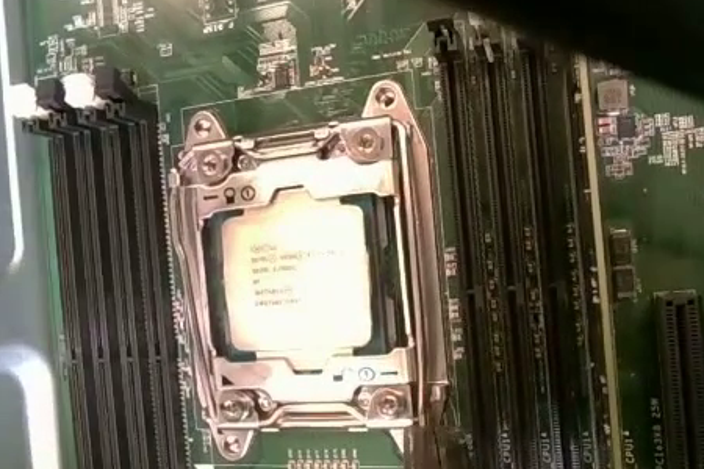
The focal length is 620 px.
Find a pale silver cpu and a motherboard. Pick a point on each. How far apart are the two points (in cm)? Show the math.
Pale silver cpu: pixel (307, 235), depth ≈ 16.5 cm
Motherboard: pixel (410, 211), depth ≈ 16.2 cm
Offset in the image plane ≈ 2.8 cm
Depth offset = 16.5 - 16.2 = 0.3 cm
Distance = √(offset in the image plane² + depth offset²) = √(2.8² + 0.3²) = 2.8 cm
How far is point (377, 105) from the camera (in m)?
0.166
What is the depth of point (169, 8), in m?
0.183
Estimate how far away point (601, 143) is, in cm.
15.3
